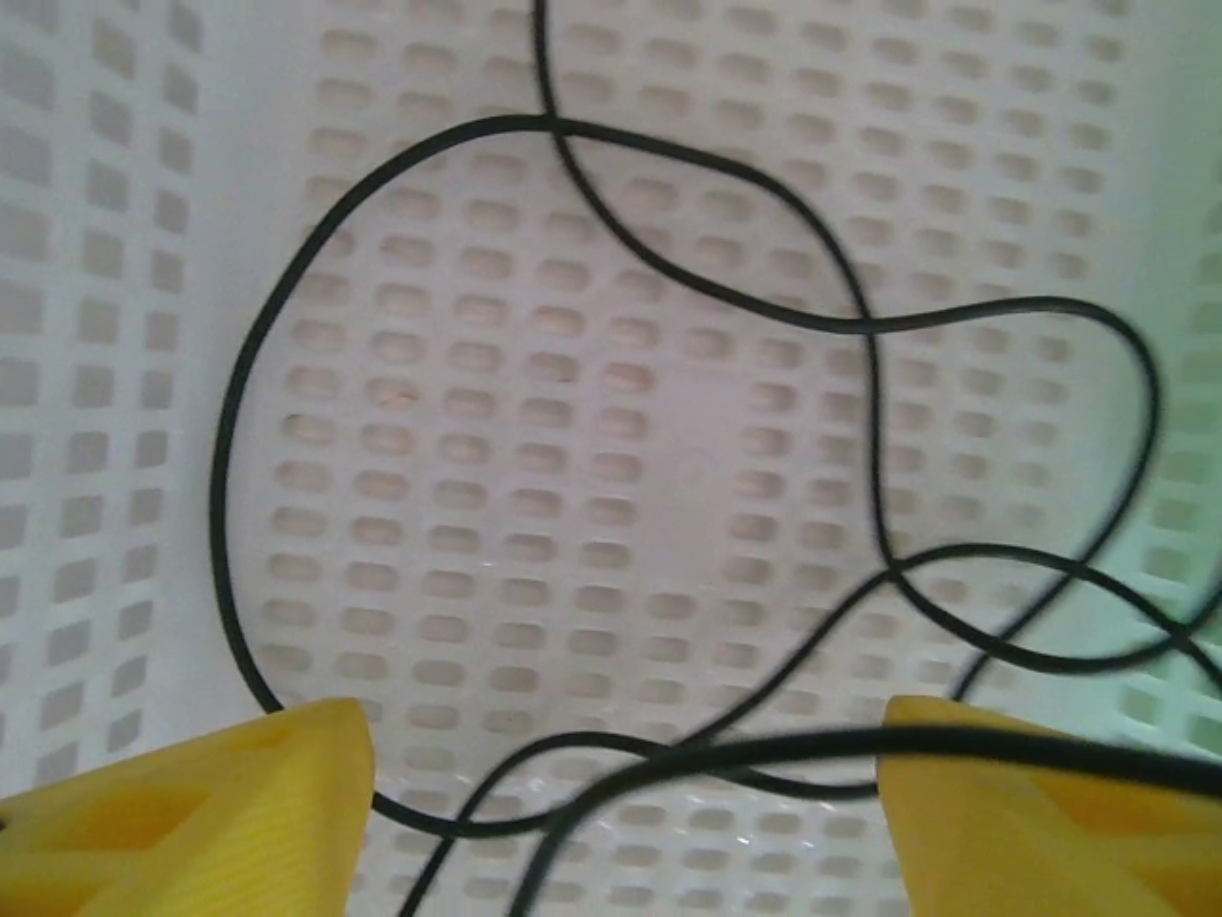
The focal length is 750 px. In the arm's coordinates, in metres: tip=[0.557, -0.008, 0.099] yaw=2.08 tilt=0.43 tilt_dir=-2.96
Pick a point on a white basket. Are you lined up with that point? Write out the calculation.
White basket: pixel (548, 491)
Spot straight below the gripper: (579, 613)
Error right in the image ~ -0.005 m
Error up in the image ~ 0.026 m
Image right, in the arm's axes = (cos(yaw), sin(yaw)) = (cos(2.08), sin(2.08)) = (-0.487, 0.873)
Image up, in the arm's axes = (-sin(yaw), cos(yaw)) = (-0.873, -0.487)
Move = error right * image right + error up * image up = -0.005 * (-0.487, 0.873) + 0.026 * (-0.873, -0.487) = (-0.020, -0.017) m
New position = tip + move = (0.557, -0.008) + (-0.020, -0.017) = (0.537, -0.025) m
Distance to move = sqrt((-0.020)**2 + (-0.017)**2) = 0.026 m
Lined up (within 0.02 m)? 0.026 >= 0.02, so no
